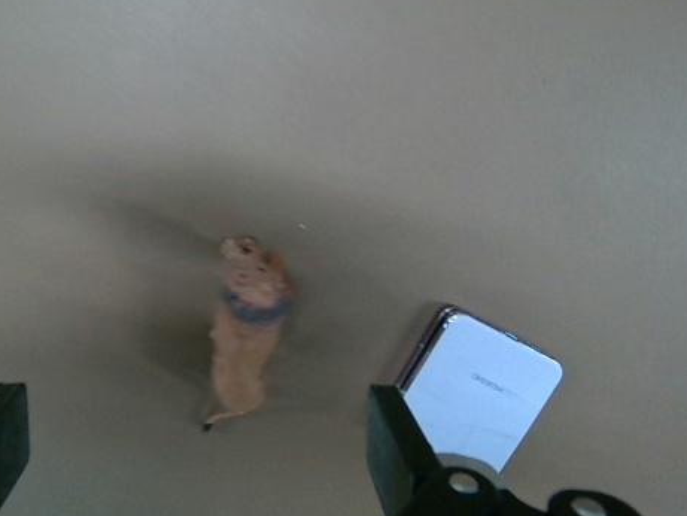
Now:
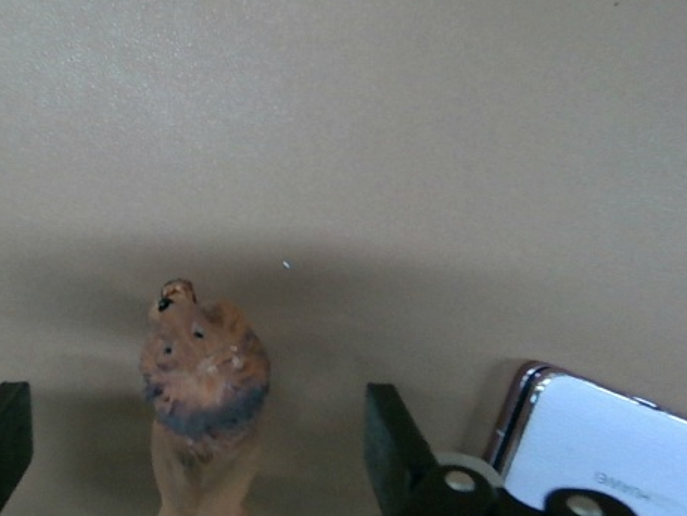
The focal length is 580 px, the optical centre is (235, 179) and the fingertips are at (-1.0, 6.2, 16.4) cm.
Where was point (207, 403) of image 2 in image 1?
[265, 306]
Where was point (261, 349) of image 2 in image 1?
[291, 280]
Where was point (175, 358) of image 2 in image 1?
[249, 280]
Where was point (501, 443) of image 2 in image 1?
[420, 352]
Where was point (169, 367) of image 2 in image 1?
[243, 284]
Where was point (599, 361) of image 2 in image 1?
[491, 309]
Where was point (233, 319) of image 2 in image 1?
[276, 261]
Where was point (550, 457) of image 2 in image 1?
[448, 361]
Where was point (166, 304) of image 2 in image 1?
[244, 250]
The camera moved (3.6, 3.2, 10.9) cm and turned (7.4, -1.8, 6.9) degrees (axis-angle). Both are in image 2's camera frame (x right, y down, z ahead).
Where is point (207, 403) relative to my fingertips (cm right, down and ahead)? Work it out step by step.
Match in image 1: (265, 306)
Lens distortion: small
With the camera's turn undone = (265, 306) rotated by (-7.4, 1.8, -6.9) degrees = (305, 382)
Shift in x = 305 - 207 = 98 px
Pixels from centre = 305 - 235 = 70 px
Depth = (focal length × move right - pixels from centre × move ahead) / shift = (580 × 3.6 - 70 × 10.9) / 98 = (2088 - 763) / 98 = 1325 / 98 = 13.5 cm
Right of the camera = (x - centre x) × depth / focal length = (207 - 235) × 13.5 / 580 = -0.7 cm
Down from the camera = (y - centre y) × depth / focal length = (403 - 179) × 13.5 / 580 = 5.2 cm
From the fingertips = (right, down, depth) - fingertips = (-0.7, 5.2, 13.5) - (-1.0, 6.2, 16.4) = (0.3, -1.0, -2.9) cm
Is that point where the fingertips would close? maybe
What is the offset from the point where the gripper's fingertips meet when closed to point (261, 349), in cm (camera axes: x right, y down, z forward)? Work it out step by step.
Match in image 1: (291, 280)
Lens distortion: small
With the camera's turn undone = (291, 280) rotated by (-7.4, 1.8, -6.9) degrees = (328, 351)
Shift in x = 328 - 261 = 67 px
Pixels from centre = 328 - 235 = 93 px
Depth = (focal length × move right - pixels from centre × move ahead) / shift = (580 × 3.6 - 93 × 10.9) / 67 = (2088 - 1013.7) / 67 = 1074.3 / 67 = 16.0 cm
Right of the camera = (x - centre x) × depth / focal length = (261 - 235) × 16.0 / 580 = 0.7 cm
Down from the camera = (y - centre y) × depth / focal length = (349 - 179) × 16.0 / 580 = 4.7 cm
From the fingertips = (right, down, depth) - fingertips = (0.7, 4.7, 16.0) - (-1.0, 6.2, 16.4) = (1.7, -1.5, -0.4) cm
Is that point where the fingertips would close? maybe
